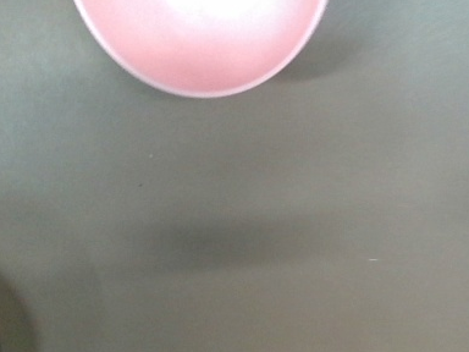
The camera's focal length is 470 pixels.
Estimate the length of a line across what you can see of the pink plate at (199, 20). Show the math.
Actual span ≈ 12.3 cm
Edge pixels: (86, 22), (316, 22)
Span in pixels = 316 - 86 = 230 px
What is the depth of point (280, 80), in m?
0.301
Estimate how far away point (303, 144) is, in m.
0.317
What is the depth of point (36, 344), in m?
0.406
